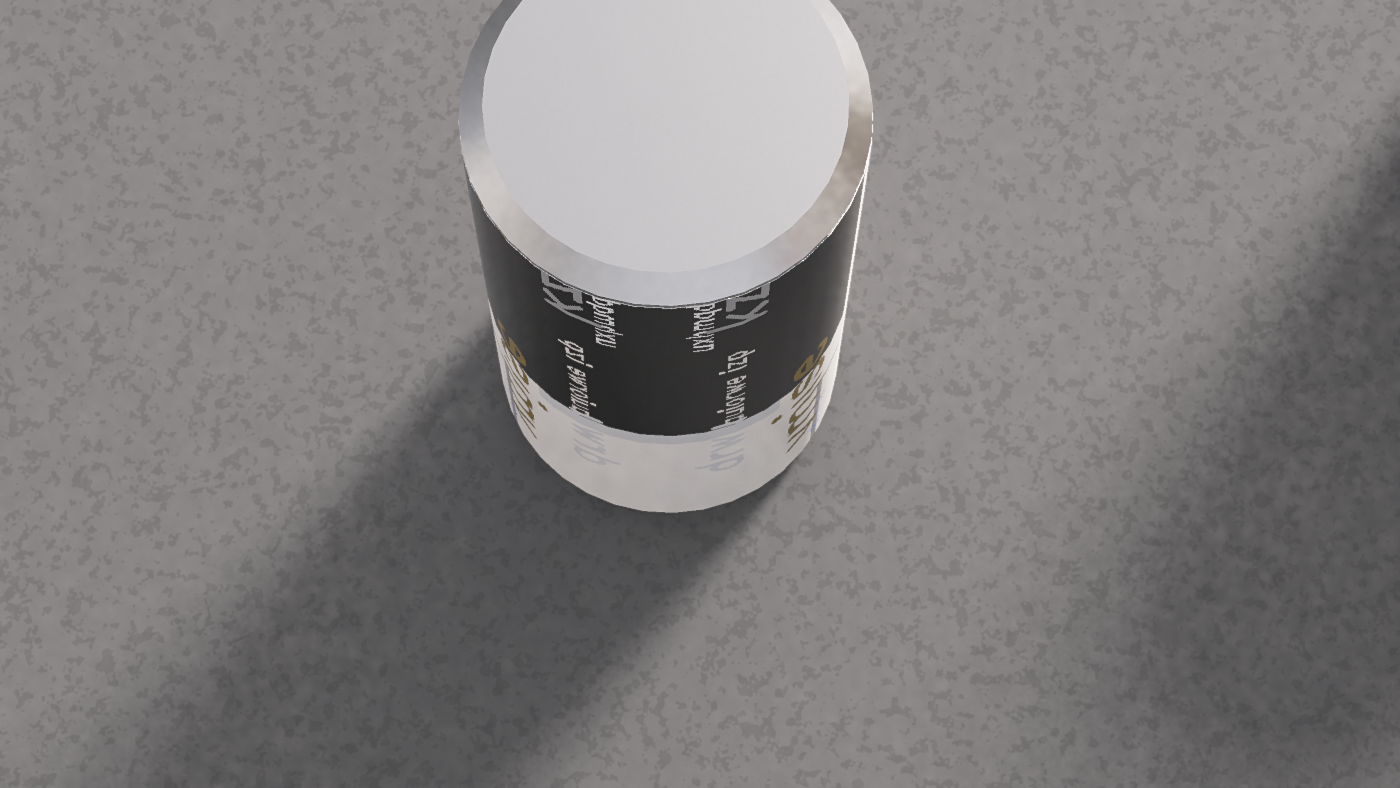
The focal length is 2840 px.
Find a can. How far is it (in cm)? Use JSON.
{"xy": [667, 233], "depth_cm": 44.2}
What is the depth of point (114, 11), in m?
0.588
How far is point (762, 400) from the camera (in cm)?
49.9
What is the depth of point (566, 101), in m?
0.449
